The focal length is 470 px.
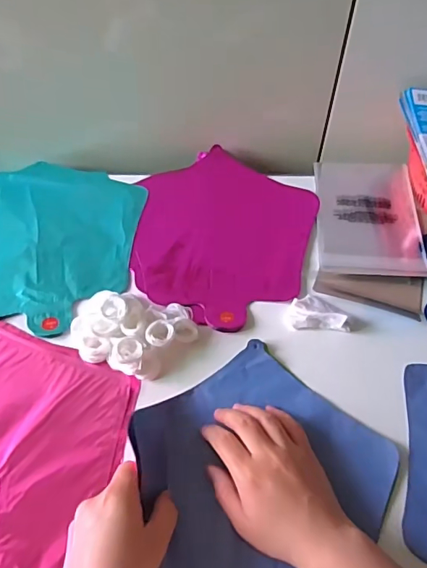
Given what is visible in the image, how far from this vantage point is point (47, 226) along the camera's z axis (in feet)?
1.85

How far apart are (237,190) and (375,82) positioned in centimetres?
24.7

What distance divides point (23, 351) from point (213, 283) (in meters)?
0.20

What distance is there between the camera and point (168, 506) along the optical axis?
1.184 ft

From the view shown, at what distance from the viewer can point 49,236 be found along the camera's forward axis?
1.826 feet

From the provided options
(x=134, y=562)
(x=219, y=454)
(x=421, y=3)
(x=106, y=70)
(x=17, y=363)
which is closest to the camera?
(x=134, y=562)

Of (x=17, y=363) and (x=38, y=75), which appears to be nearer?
(x=17, y=363)

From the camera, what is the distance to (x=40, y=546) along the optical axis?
1.213 feet

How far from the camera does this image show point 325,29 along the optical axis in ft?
2.10

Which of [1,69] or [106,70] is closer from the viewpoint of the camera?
[1,69]

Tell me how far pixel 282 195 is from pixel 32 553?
1.466 feet

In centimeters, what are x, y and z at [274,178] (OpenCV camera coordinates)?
(8.2, -13.8, 61.0)

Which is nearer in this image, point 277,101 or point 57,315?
point 57,315

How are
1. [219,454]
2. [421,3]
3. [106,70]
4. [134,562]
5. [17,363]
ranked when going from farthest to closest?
[106,70] → [421,3] → [17,363] → [219,454] → [134,562]

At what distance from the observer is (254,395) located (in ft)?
1.45

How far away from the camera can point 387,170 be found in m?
0.65

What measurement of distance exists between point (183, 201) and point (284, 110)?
0.24 metres

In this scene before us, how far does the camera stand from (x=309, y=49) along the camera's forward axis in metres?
0.66

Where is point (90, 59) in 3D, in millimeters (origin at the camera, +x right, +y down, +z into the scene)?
(-160, -295, 623)

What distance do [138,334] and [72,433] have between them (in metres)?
0.10

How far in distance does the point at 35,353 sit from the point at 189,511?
0.21 m

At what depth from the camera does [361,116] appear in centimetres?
64.7

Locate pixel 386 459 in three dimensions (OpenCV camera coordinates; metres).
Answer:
(0.151, 0.152, 0.399)
